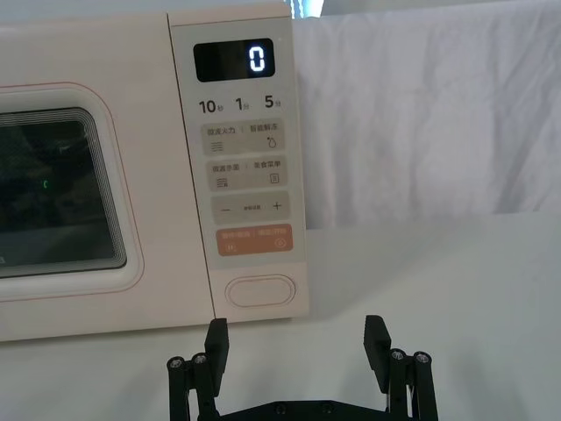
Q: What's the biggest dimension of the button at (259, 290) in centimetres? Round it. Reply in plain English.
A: The length of the button at (259, 290) is about 6 cm.
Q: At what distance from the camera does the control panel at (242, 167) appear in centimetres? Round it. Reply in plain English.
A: From the viewpoint of this photo, the control panel at (242, 167) is 25 cm away.
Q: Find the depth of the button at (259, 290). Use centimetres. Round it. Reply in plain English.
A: Measured from the camera, the button at (259, 290) is 28 cm away.
